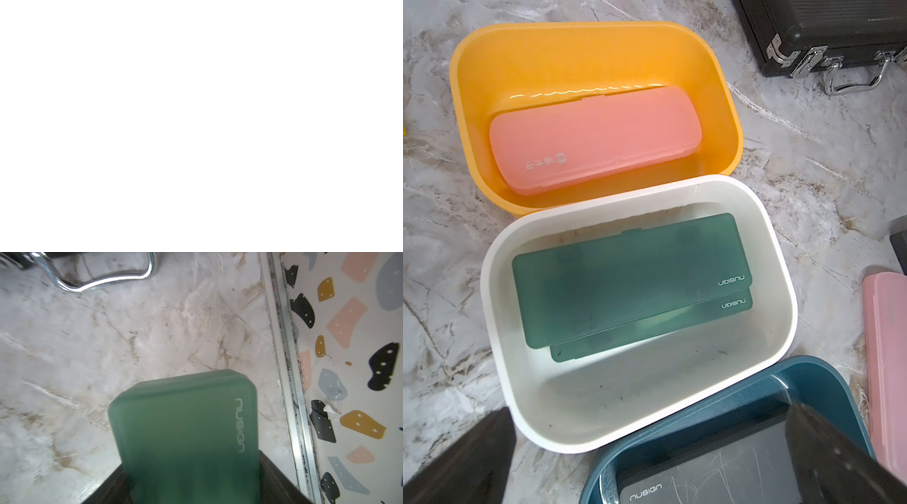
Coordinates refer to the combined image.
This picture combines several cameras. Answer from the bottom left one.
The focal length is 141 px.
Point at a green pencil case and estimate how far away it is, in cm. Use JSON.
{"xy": [187, 426], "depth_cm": 6.7}
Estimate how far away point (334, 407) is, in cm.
18.1
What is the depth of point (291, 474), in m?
0.177
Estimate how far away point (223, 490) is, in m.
0.074
